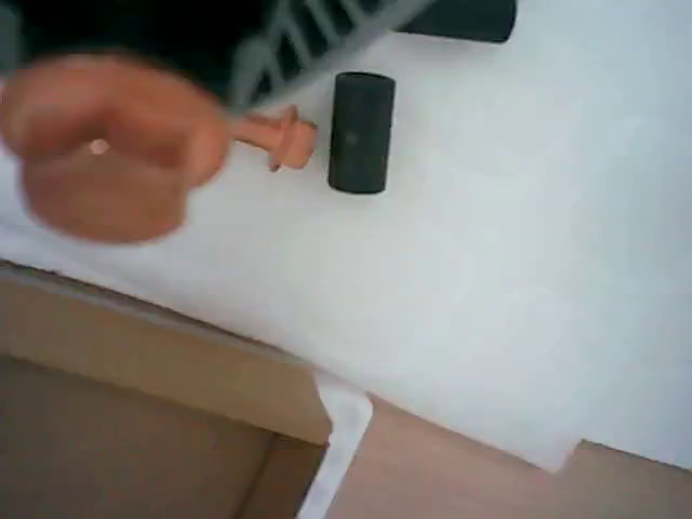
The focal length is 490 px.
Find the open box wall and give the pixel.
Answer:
(152,369)

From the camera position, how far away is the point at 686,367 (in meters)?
0.275

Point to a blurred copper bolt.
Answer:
(98, 142)

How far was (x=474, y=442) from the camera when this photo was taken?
0.905 feet
